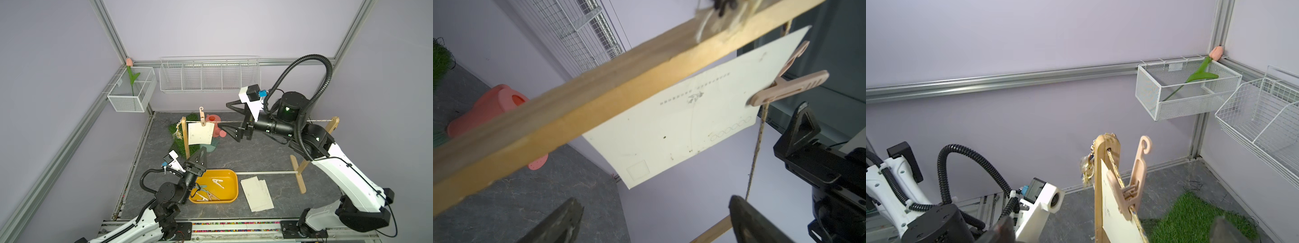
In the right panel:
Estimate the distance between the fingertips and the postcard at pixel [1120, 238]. 19.8 centimetres, roughly.
